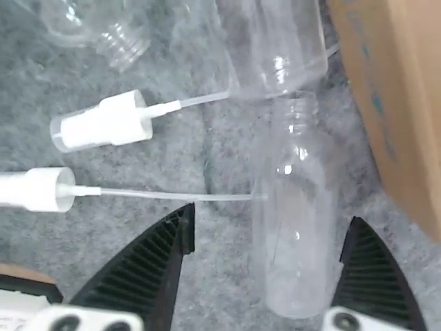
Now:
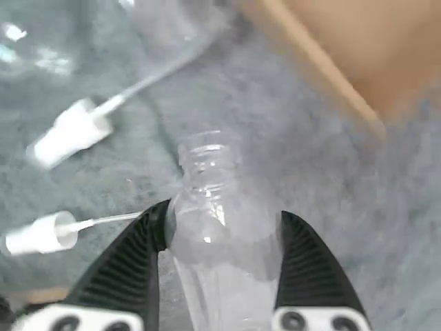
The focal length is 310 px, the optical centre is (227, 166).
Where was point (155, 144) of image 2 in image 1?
[193, 162]
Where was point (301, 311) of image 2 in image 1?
on the gripper
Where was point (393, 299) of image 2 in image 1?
out of view
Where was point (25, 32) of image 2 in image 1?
out of view
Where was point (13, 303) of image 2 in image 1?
out of view
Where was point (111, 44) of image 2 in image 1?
[193, 41]
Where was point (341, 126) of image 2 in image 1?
[385, 211]
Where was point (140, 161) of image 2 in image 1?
[170, 174]
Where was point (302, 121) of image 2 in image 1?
[352, 193]
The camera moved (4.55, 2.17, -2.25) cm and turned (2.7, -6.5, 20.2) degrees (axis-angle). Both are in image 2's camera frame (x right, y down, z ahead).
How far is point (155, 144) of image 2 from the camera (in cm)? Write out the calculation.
In image 1: (193, 162)
Lens distortion: small
Without the rotation = (193, 162) rotated by (-2.7, 6.5, -20.2) degrees = (231, 182)
Shift in x = 231 - 155 = 76 px
Pixels from centre = 231 - 227 = 4 px
Depth = (focal length * move right - pixels from centre * move ahead) / shift = (310 * 4.55 - 4 * (-2.25)) / 76 = (1410.5 - (-9)) / 76 = 1419.5 / 76 = 18.7 cm
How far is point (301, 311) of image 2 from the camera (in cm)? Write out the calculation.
In image 1: it moves with the camera, so can't triangulate
Depth: about 7.8 cm
